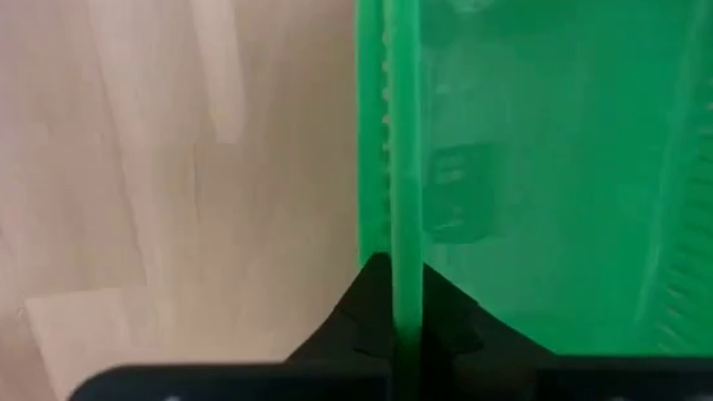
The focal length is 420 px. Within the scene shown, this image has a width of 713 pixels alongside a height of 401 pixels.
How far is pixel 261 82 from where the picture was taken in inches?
5.88

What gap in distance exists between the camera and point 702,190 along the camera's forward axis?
16.9 cm

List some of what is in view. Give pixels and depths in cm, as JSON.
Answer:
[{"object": "top green basket", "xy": [543, 170], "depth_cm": 16.6}]

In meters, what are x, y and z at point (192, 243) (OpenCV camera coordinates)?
(-0.065, 0.017, 0.162)

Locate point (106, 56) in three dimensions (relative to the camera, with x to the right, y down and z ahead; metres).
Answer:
(-0.085, -0.049, 0.140)

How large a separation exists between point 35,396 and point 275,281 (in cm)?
11.5

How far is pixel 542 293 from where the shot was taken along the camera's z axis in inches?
7.07

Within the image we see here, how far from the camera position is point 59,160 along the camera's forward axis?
0.483 ft

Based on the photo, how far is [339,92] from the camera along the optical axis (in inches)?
6.06

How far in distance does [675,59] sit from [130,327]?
241 millimetres

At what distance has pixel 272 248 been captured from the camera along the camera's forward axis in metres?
0.167

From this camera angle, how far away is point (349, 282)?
0.175m

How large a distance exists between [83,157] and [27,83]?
0.029 metres

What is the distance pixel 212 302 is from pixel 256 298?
0.018 m

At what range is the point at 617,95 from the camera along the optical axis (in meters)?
0.162
